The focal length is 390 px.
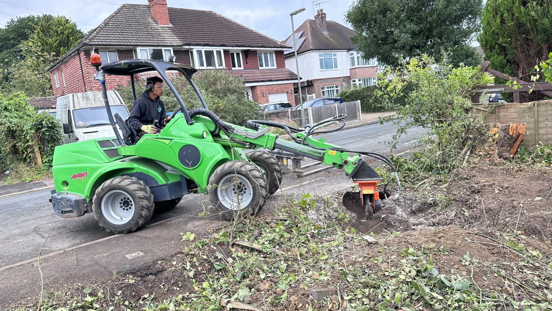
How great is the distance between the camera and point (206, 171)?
5605 mm

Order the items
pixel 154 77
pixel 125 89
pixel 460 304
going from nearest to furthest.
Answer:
pixel 460 304, pixel 154 77, pixel 125 89

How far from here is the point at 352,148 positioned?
12375 mm

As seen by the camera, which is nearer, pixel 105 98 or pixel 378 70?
pixel 105 98

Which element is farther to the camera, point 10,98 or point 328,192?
point 10,98

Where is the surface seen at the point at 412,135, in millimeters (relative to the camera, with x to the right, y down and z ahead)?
(4928, -732, 14219)

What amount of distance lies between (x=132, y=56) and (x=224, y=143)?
20125mm

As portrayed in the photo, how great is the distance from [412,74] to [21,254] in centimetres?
758

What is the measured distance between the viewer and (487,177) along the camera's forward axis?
21.0 feet

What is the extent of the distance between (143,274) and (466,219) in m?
4.17

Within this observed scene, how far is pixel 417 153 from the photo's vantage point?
837cm

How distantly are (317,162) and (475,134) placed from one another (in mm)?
3795

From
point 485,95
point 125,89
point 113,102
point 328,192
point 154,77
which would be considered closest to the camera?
point 154,77

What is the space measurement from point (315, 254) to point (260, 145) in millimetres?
2080

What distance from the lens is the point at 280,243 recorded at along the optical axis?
4797 mm

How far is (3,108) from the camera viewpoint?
13.3 metres

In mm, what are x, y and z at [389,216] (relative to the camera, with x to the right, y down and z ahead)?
(1677, 903, 5820)

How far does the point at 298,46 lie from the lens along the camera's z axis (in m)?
40.9

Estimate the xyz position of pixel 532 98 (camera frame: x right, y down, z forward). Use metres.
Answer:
(6.03, -1.35, 9.26)

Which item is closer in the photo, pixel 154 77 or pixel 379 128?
pixel 154 77

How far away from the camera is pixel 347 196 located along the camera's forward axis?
578 cm

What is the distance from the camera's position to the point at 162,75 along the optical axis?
570 cm

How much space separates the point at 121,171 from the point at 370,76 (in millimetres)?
40845
